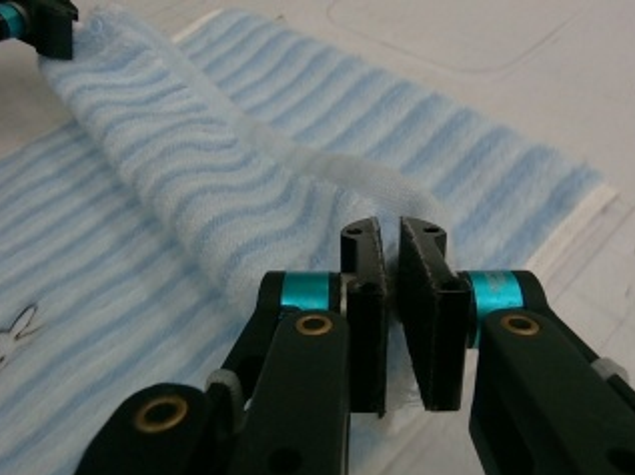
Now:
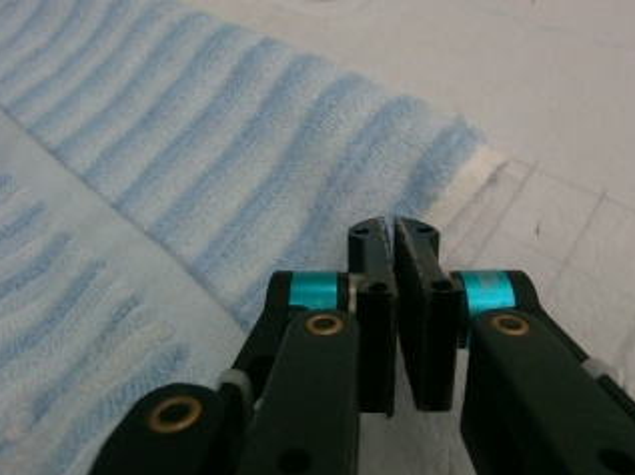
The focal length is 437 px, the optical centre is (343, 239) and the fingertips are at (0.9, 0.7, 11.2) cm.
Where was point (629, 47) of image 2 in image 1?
out of view
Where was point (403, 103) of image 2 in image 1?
[542, 149]
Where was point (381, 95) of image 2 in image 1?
[525, 142]
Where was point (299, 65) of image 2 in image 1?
[462, 114]
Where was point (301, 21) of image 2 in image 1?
[451, 84]
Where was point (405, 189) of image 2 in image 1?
[537, 208]
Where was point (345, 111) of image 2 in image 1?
[500, 151]
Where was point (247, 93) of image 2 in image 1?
[421, 128]
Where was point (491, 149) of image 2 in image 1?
[607, 186]
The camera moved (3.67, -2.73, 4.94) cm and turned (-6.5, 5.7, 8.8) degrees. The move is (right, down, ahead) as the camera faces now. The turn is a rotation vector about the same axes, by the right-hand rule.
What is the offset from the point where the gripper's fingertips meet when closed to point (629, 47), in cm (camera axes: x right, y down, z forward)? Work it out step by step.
Match in image 1: out of view, so can't triangulate
Estimated depth ≈ 14.2 cm
Right of the camera = (x - centre x) * depth / focal length = (629 - 343) * 14.2 / 437 = 9.3 cm
Down from the camera = (y - centre y) * depth / focal length = (47 - 239) * 14.2 / 437 = -6.2 cm
Offset = (right, down, depth) - fingertips = (9.3, -6.2, 14.2) - (0.9, 0.7, 11.2) = (8.4, -6.9, 3.0) cm
Between the fingers? no
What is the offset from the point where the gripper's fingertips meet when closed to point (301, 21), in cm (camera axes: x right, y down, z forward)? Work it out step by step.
Match in image 1: (451, 84)
Lens distortion: small
Without the rotation = (451, 84) rotated by (6.5, -5.7, -8.8) degrees = (381, 17)
Parallax in x = 381 - 301 = 80 px
Pixels from centre = 381 - 343 = 38 px
Depth = (focal length * move right - pixels from centre * move ahead) / parallax = (437 * 3.67 - 38 * 4.94) / 80 = (1603.79 - 187.72) / 80 = 1416.07 / 80 = 17.7 cm
Right of the camera = (x - centre x) * depth / focal length = (301 - 343) * 17.7 / 437 = -1.7 cm
Down from the camera = (y - centre y) * depth / focal length = (21 - 239) * 17.7 / 437 = -8.8 cm
Offset = (right, down, depth) - fingertips = (-1.7, -8.8, 17.7) - (0.9, 0.7, 11.2) = (-2.6, -9.5, 6.5) cm
Between the fingers? no
